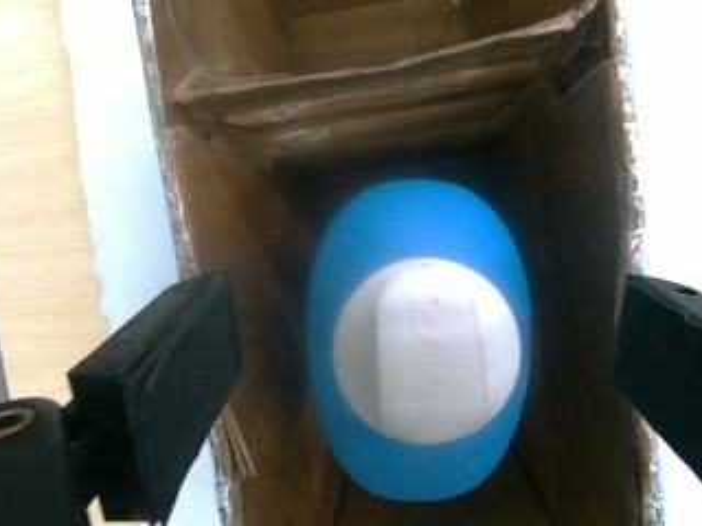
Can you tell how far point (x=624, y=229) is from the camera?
roughly 10.1 cm
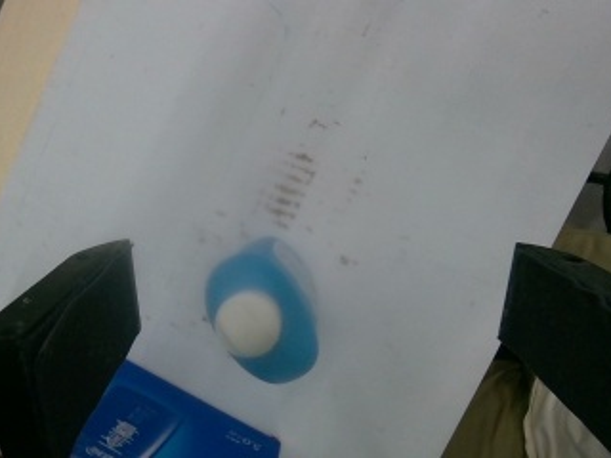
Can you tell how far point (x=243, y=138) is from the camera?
roughly 39.3 cm
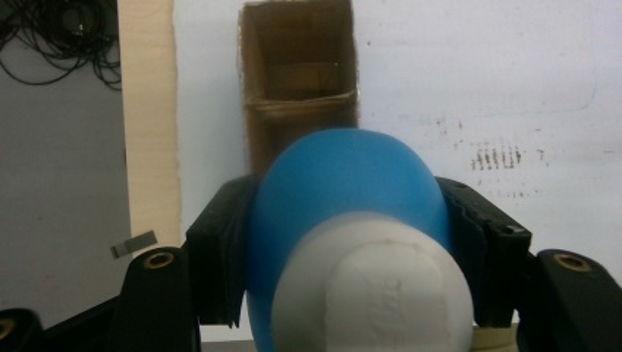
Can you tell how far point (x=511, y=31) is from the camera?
roughly 45.4 cm
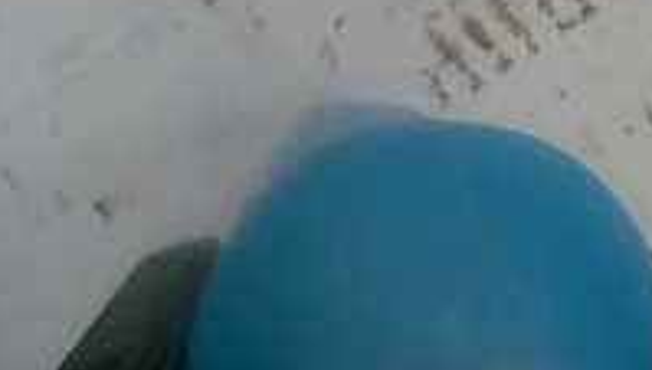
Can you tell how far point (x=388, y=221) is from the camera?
roughly 8.4 cm
